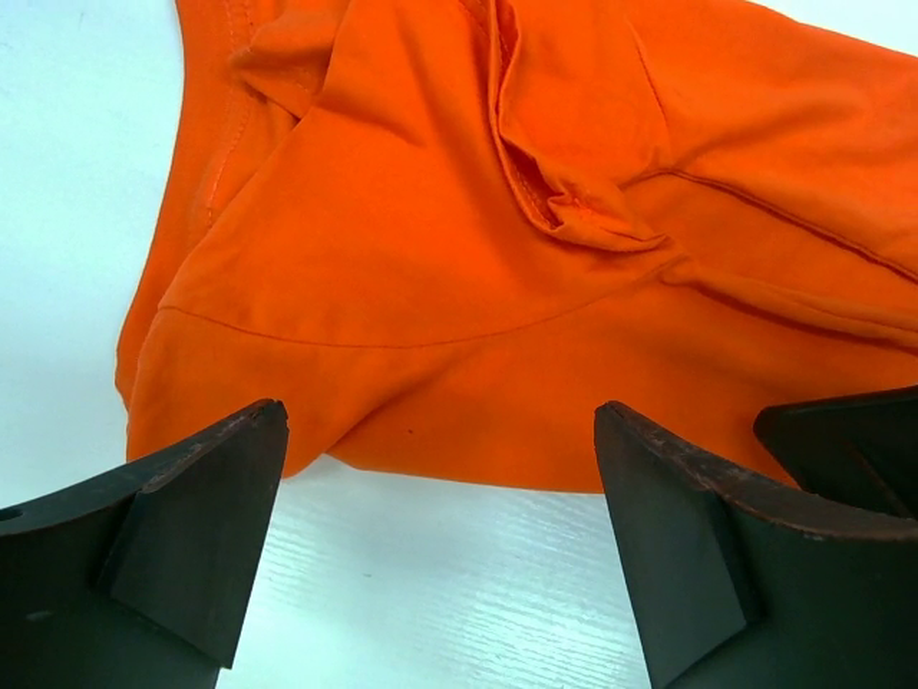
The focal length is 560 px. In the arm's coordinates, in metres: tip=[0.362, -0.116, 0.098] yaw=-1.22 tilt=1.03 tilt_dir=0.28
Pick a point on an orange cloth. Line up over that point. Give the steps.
Orange cloth: pixel (461, 223)
Where the gripper would land: (426, 418)
Offset right in the image ≈ 0.013 m
Offset up in the image ≈ 0.080 m
Image right, in the arm's axes = (cos(yaw), sin(yaw)) = (cos(-1.22), sin(-1.22)) = (0.344, -0.939)
Image up, in the arm's axes = (-sin(yaw), cos(yaw)) = (0.939, 0.344)
Move = offset right · image right + offset up · image up = 0.013 · (0.344, -0.939) + 0.080 · (0.939, 0.344) = (0.080, 0.015) m
New position = tip + move = (0.362, -0.116) + (0.080, 0.015) = (0.442, -0.101) m
Distance to move = √(0.080² + 0.015²) = 0.081 m
Lined up before the move (within 0.02 m)? 0.081 ≥ 0.02, so no
